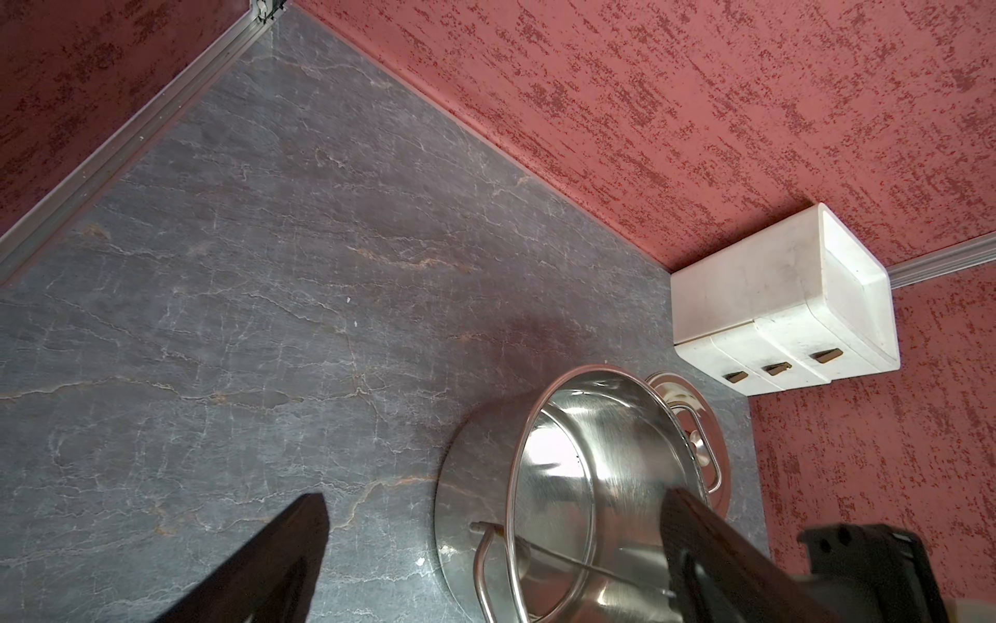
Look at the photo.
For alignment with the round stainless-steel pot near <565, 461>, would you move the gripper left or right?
right
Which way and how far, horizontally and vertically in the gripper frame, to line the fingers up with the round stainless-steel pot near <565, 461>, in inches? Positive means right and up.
[4.0, -12.5]
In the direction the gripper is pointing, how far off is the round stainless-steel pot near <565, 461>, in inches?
11.4
